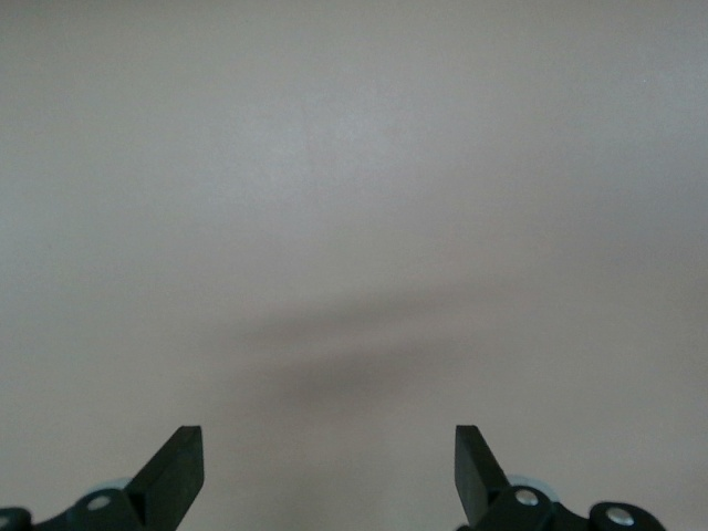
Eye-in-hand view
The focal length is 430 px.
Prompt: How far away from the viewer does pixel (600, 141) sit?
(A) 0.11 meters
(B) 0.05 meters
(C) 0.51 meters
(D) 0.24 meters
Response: (C)

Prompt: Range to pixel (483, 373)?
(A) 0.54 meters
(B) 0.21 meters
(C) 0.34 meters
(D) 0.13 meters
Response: (A)

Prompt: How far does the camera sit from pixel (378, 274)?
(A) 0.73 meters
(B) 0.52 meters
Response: (B)

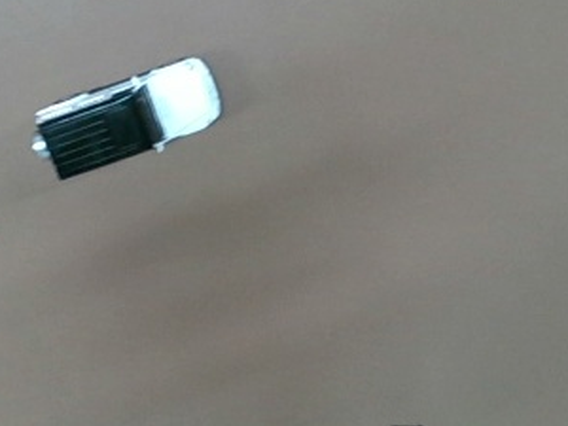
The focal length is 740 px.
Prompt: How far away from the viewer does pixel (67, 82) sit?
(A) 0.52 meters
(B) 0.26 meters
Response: (A)

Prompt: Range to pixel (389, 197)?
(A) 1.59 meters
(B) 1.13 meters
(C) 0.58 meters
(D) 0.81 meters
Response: (C)

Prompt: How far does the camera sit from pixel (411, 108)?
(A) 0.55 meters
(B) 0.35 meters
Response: (A)

